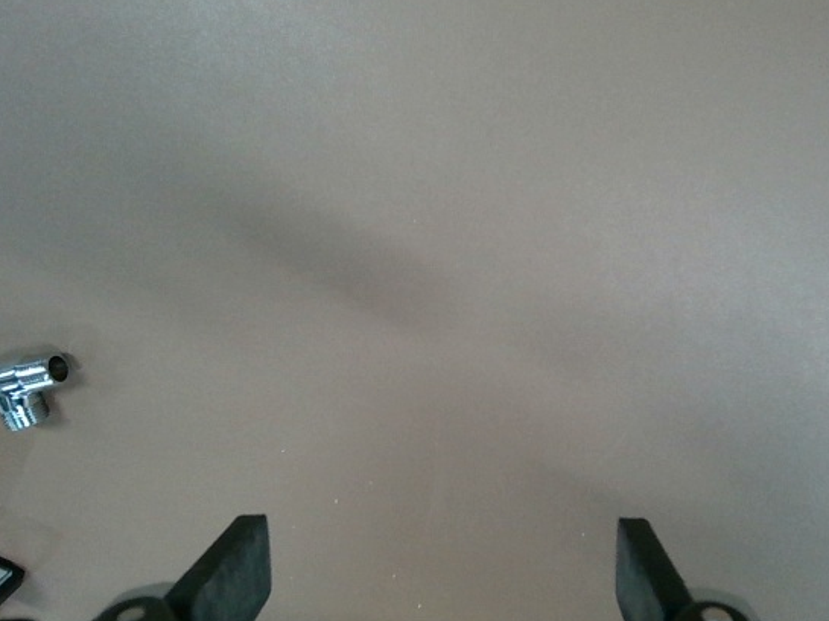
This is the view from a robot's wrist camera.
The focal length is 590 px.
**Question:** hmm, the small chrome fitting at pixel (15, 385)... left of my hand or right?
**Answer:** left

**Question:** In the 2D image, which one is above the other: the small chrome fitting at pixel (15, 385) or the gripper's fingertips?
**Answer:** the small chrome fitting at pixel (15, 385)

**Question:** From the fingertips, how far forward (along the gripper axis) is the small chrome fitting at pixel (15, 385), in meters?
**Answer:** 0.145

